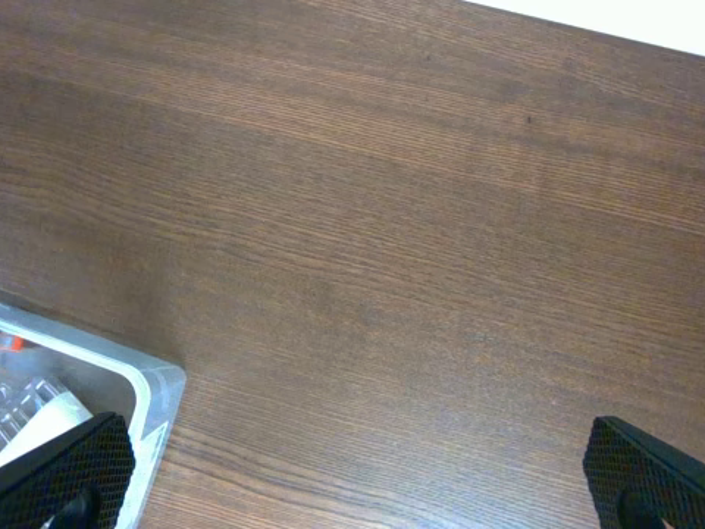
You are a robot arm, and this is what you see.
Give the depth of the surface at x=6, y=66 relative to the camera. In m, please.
0.395m
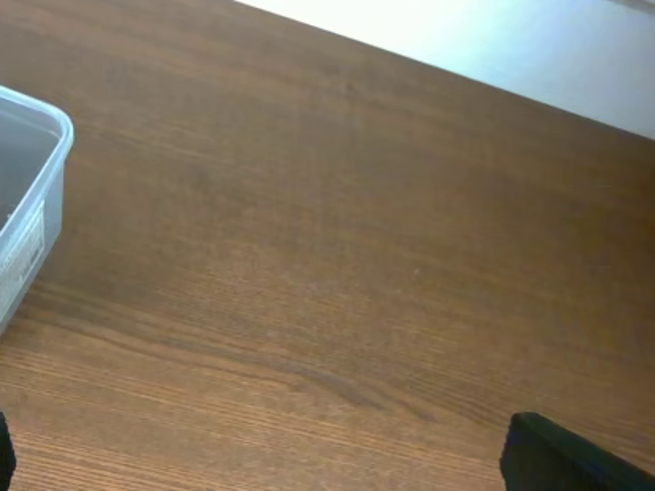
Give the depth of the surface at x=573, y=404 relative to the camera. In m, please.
0.424m
